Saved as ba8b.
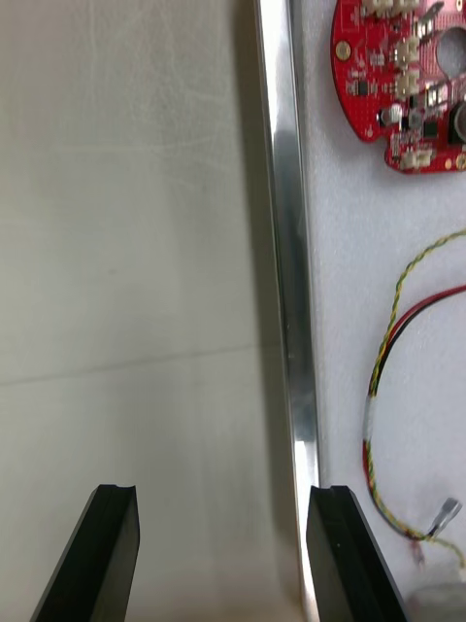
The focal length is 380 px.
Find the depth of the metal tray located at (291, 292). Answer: 17.6 centimeters
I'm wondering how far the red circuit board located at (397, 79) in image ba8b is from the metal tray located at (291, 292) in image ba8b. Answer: 9.8 centimeters
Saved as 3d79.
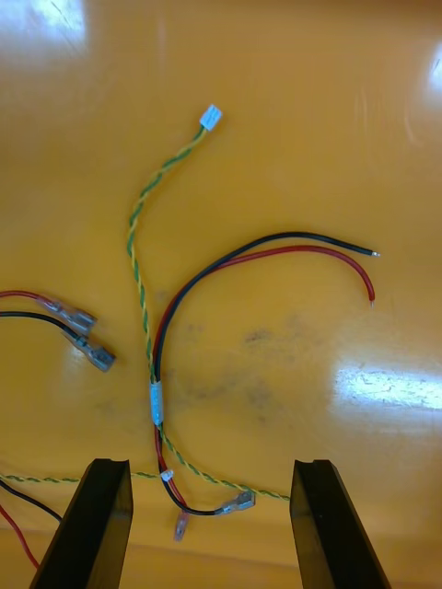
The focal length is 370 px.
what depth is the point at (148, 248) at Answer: 12.1 centimeters
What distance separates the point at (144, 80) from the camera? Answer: 9.9 centimeters
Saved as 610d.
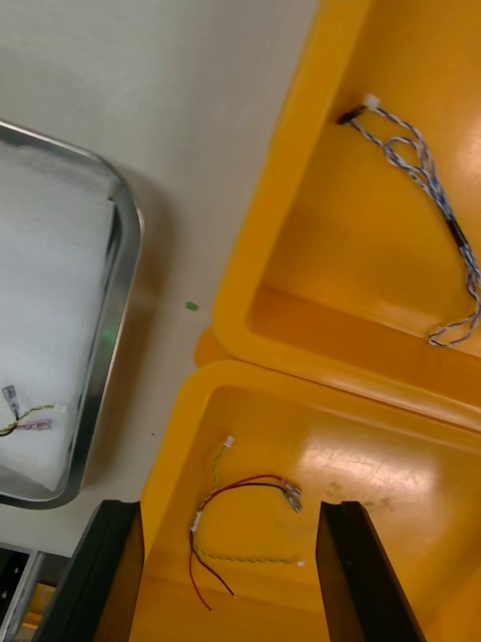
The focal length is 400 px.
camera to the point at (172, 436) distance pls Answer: 21.5 centimeters
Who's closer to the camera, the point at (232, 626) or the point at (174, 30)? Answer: the point at (174, 30)
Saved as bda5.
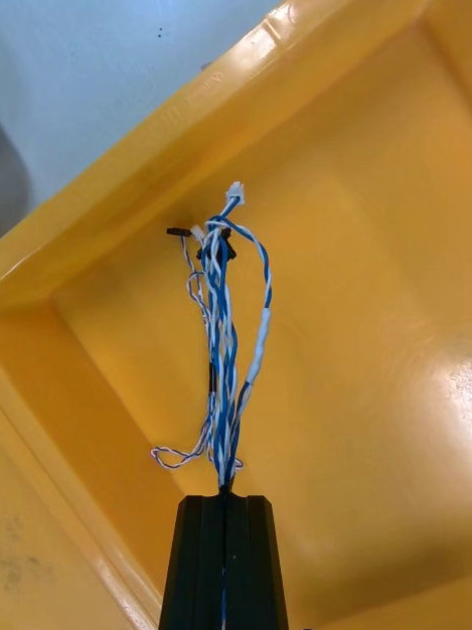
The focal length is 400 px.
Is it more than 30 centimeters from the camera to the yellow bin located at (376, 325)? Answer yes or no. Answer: no
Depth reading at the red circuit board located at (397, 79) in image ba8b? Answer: 15.6 centimeters
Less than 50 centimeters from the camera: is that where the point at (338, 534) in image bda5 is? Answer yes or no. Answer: yes
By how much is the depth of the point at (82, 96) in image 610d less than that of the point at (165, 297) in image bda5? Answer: 4.4 centimeters
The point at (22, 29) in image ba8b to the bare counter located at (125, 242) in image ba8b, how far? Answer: 8.9 centimeters
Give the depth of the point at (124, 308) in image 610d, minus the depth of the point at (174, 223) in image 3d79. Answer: 10.4 centimeters
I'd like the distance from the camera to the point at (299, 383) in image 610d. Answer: 20.1 centimeters
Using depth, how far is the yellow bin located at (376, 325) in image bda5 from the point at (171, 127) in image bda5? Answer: 15.2 centimeters
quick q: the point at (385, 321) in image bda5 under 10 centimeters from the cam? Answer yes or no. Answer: no
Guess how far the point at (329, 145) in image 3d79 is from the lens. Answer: 10.4 centimeters
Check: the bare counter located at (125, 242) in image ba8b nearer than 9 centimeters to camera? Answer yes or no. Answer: no
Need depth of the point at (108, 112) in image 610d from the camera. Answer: 20.8 centimeters
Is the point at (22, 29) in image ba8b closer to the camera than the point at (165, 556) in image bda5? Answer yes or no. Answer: yes
